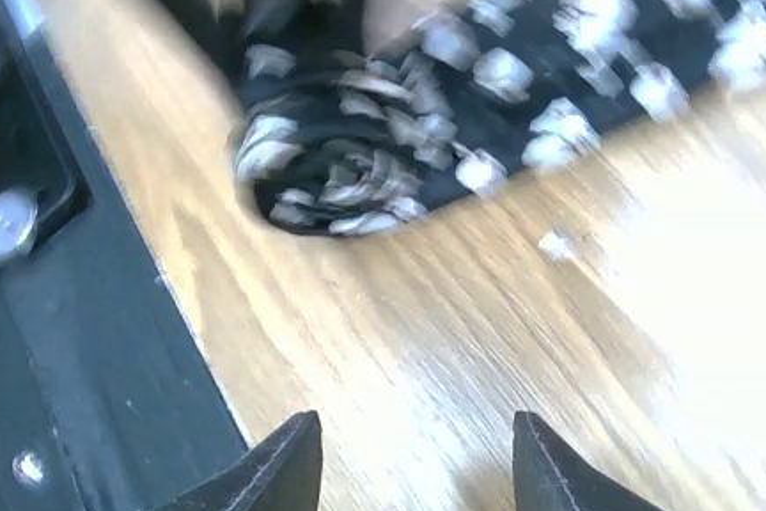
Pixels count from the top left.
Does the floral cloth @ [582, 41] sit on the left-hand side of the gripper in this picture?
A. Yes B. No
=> B
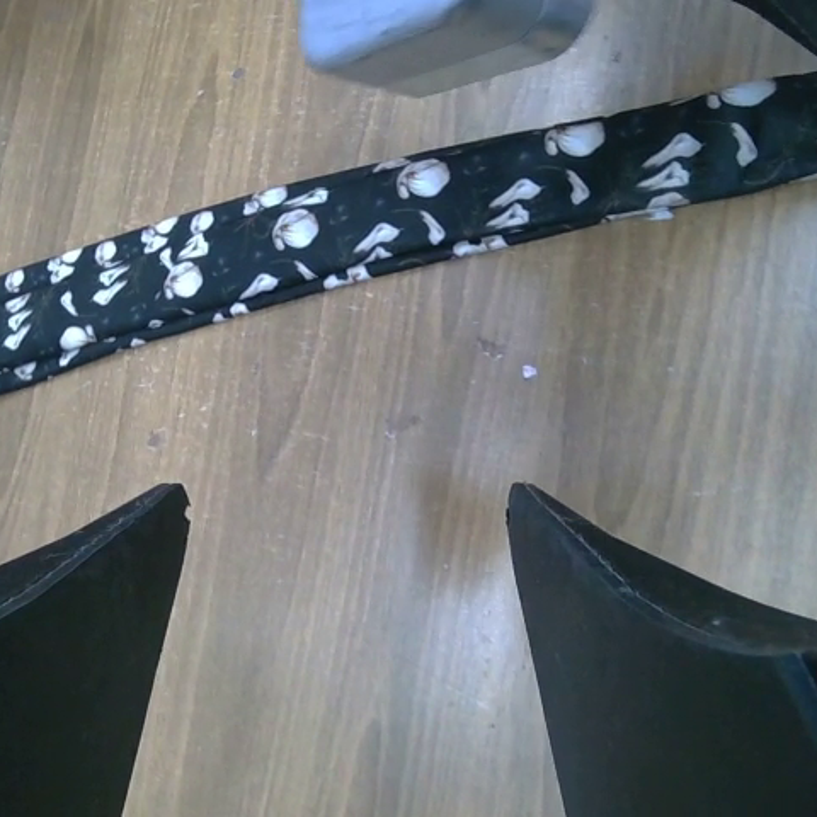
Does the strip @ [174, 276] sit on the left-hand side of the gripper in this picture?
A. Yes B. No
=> A
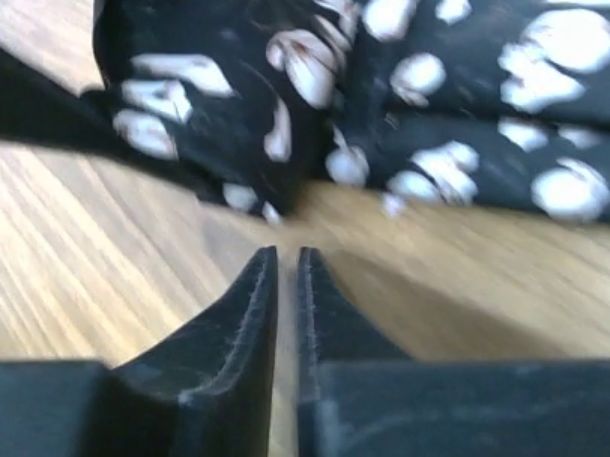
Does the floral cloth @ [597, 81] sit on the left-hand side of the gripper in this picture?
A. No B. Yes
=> A
